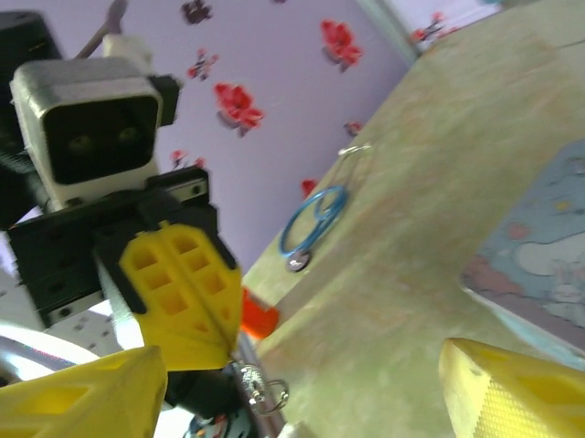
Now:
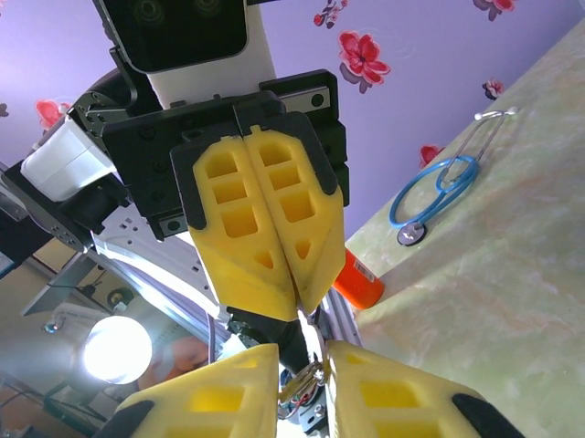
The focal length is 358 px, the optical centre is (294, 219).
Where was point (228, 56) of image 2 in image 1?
moved
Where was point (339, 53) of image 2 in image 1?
[215, 102]
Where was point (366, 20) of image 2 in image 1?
[237, 73]
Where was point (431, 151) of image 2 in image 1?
[310, 185]
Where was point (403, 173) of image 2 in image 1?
[289, 207]
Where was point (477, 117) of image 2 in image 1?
[341, 152]
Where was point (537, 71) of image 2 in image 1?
[382, 112]
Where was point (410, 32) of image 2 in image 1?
[278, 82]
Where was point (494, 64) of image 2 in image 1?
[351, 107]
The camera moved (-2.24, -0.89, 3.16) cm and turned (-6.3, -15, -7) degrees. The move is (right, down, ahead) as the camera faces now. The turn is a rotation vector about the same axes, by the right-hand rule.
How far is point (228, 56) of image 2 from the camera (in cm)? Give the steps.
Same point in image 1: it moved, so can't triangulate
Depth ≈ 13.1 cm
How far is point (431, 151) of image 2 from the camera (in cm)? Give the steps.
Same point in image 1: (310, 185)
Lens distortion: small
Corrected for the turn = (310, 185) rotated by (6.3, 15, 7) degrees = (415, 150)
Disparity in x = 415 - 431 = -16 px
Pixels from centre = 415 - 294 = 121 px
Depth = (focal length × move right - pixels from centre × move ahead) / disparity = (358 × (-2.24) - 121 × 3.16) / (-16) = (-801.92 - 382.36) / (-16) = -1184.28 / (-16) = 74.0 cm
